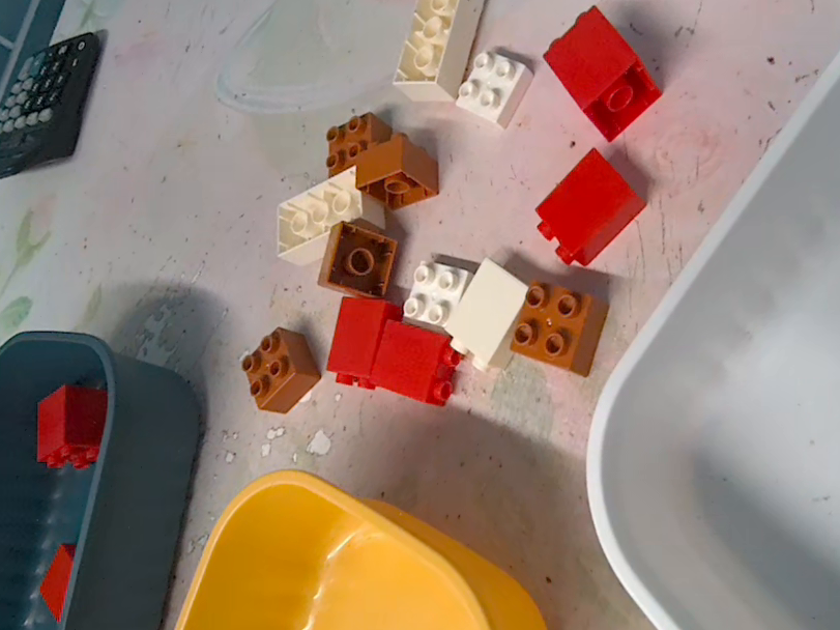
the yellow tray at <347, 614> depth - 34.0 centimeters
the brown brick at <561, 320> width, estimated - 3.6 centimeters
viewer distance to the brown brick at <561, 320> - 30.3 centimeters
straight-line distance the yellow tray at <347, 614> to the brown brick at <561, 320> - 17.3 centimeters
